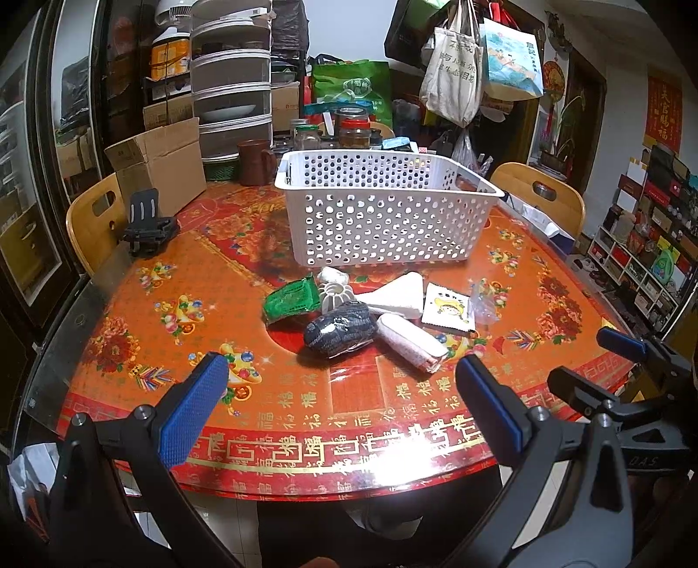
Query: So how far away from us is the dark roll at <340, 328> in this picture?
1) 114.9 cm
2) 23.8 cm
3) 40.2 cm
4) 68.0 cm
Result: 2)
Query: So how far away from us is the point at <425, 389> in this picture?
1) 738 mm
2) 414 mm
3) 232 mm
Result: 3)
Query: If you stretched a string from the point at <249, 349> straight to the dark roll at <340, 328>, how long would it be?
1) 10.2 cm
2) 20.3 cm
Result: 1)
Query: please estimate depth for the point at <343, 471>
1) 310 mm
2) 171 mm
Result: 2)
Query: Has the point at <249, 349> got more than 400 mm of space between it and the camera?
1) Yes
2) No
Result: 2)
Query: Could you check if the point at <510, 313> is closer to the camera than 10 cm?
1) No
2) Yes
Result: 1)
